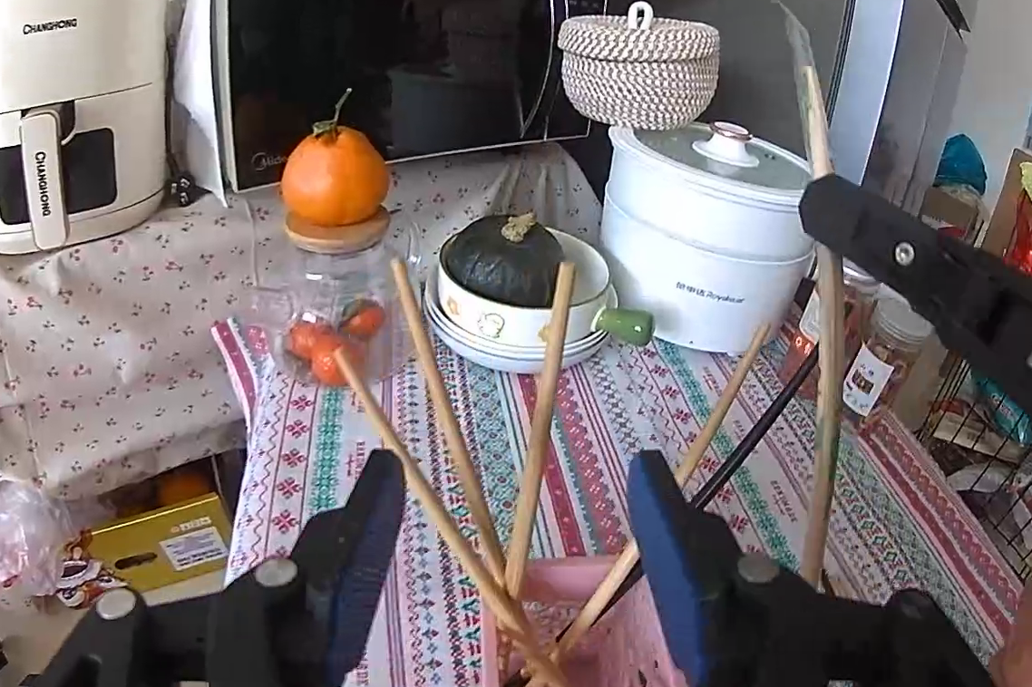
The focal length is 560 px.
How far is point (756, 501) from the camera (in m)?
0.38
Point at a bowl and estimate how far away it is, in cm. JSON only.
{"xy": [495, 321], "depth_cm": 43.2}
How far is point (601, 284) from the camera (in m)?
0.48
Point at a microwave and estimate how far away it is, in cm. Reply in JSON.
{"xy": [435, 18], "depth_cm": 48.5}
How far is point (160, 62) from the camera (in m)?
0.42
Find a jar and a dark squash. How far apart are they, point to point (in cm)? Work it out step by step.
Jar: pixel (899, 333), depth ≈ 38.8 cm
Dark squash: pixel (505, 259), depth ≈ 44.0 cm
Offset in the image plane ≈ 33.5 cm
Depth offset = 44.0 − 38.8 = 5.2 cm
Straight-line distance = √(offset in the image plane² + depth offset²) = √(33.5² + 5.2²) = 33.9 cm
